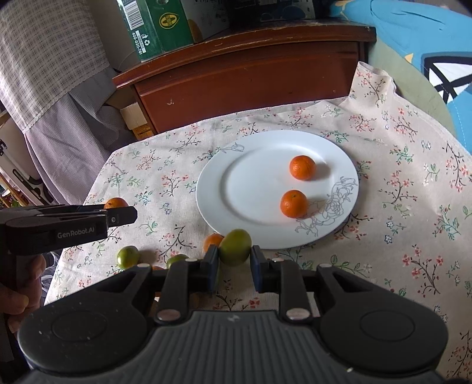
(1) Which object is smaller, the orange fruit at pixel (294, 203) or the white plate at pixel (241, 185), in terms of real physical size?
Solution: The orange fruit.
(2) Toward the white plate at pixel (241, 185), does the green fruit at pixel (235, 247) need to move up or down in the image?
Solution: Up.
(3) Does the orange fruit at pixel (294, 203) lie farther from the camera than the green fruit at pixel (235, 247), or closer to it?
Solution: Farther.
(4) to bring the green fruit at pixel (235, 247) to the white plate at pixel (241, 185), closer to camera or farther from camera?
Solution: Farther.
